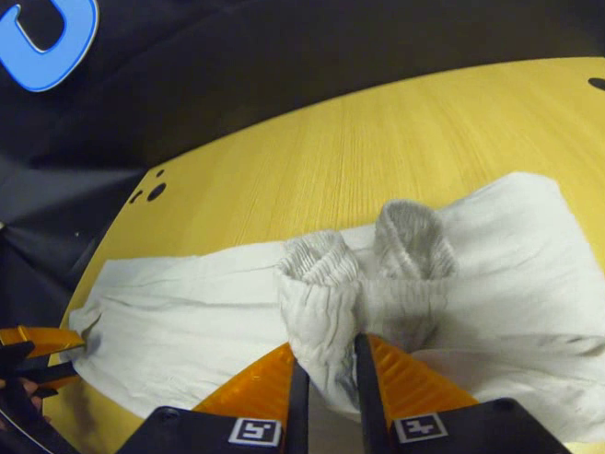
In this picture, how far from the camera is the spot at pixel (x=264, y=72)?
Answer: 0.468 meters.
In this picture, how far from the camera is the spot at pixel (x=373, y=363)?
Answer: 0.106 meters.
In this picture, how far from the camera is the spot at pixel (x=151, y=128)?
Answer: 0.566 meters.
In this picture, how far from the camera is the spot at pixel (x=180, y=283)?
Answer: 0.335 meters.
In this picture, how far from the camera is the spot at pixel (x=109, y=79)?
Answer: 0.428 meters.
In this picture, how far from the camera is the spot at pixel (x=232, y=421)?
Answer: 0.066 meters.
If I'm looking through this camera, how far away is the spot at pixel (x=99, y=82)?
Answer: 0.426 meters.
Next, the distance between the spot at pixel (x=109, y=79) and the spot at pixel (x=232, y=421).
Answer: 0.652 meters.
